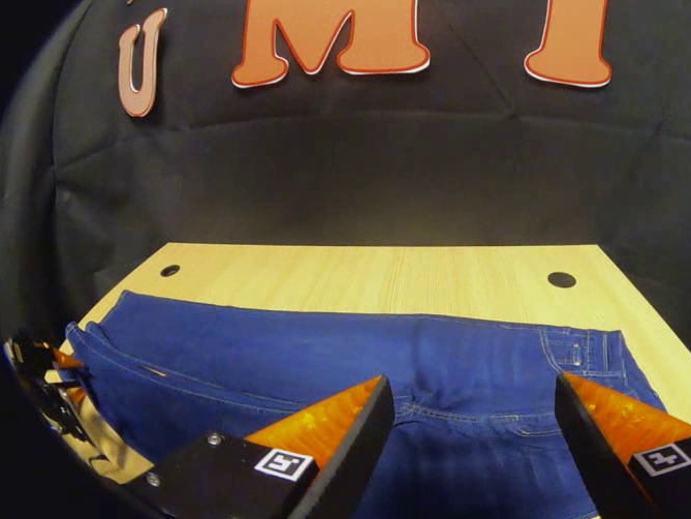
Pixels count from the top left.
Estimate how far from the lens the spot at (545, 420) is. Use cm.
approx. 25.0 cm
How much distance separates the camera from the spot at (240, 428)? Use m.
approx. 0.305 m
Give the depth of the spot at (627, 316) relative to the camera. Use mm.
approx. 355 mm
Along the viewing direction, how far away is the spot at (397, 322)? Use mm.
approx. 434 mm
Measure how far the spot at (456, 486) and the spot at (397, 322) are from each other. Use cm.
approx. 25.6 cm
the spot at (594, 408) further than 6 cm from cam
yep
